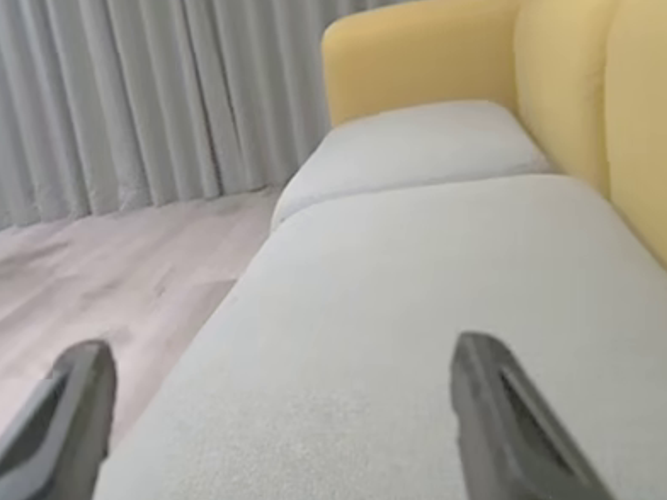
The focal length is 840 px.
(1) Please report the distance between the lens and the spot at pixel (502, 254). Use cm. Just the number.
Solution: 101.1
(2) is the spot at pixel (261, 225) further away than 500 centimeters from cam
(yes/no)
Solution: no
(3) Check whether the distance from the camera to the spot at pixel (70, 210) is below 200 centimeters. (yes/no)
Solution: no
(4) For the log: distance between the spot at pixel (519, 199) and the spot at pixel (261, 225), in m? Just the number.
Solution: 1.779
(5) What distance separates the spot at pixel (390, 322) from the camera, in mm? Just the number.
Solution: 829
